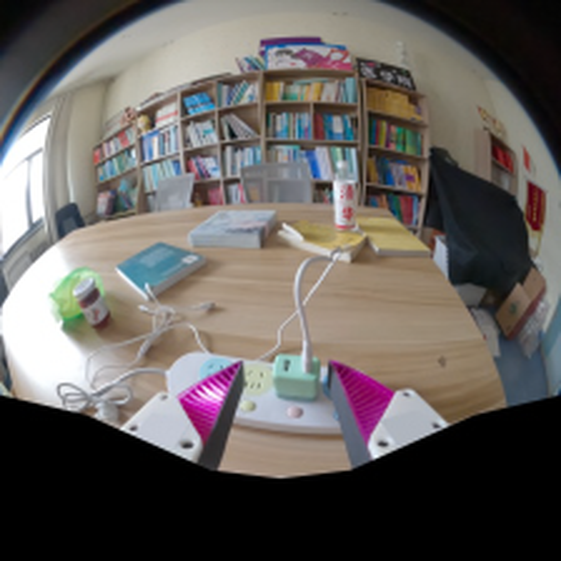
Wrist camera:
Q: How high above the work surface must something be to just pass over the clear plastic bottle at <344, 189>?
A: approx. 8 inches
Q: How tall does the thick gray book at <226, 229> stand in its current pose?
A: approx. 2 inches
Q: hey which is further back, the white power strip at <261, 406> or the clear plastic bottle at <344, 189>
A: the clear plastic bottle
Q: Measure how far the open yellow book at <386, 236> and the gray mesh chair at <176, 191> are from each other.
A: approx. 73 inches
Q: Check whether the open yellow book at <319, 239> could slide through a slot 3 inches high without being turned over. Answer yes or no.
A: yes
